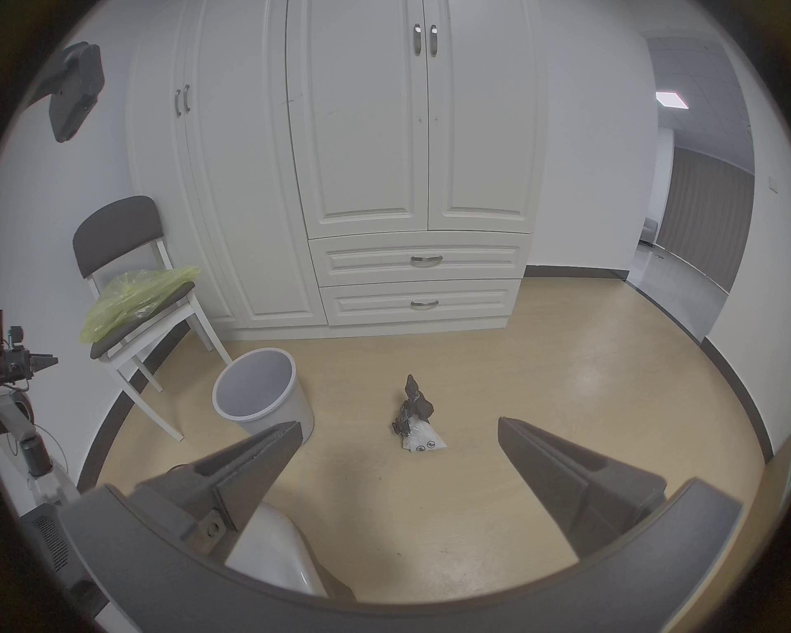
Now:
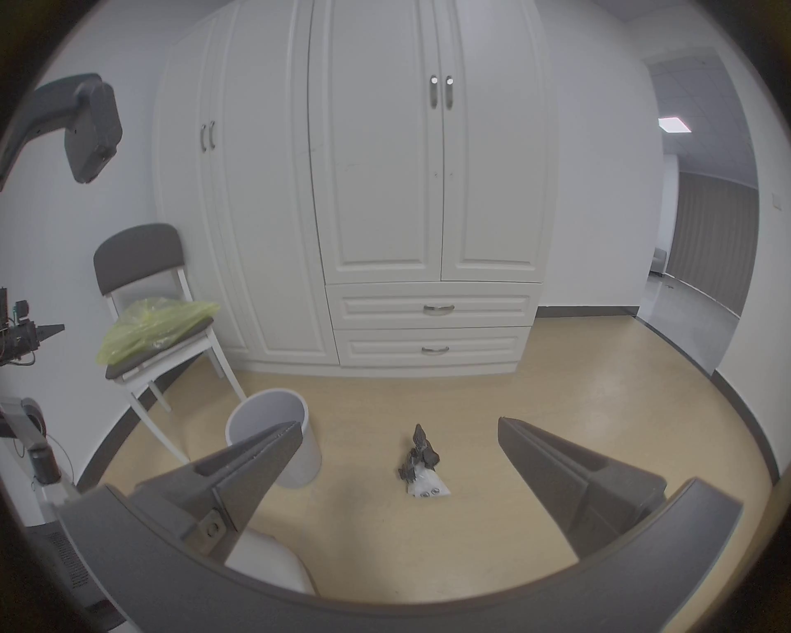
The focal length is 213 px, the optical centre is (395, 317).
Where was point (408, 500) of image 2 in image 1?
[404, 455]
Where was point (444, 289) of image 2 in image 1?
[431, 239]
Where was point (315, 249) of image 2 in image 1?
[296, 203]
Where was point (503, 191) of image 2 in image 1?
[490, 137]
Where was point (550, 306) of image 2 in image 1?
[540, 265]
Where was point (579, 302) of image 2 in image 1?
[569, 262]
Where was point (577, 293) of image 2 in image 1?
[567, 253]
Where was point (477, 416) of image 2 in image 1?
[469, 370]
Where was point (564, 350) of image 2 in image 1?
[554, 308]
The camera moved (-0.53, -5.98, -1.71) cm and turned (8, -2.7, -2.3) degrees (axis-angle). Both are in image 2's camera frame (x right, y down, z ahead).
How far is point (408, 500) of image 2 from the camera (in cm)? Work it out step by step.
Same point in image 1: (404, 455)
Lens distortion: too large to triangulate
Depth ≈ 47.9 cm
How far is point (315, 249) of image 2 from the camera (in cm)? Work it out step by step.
Same point in image 1: (296, 203)
Lens distortion: too large to triangulate
Depth ≈ 66.0 cm
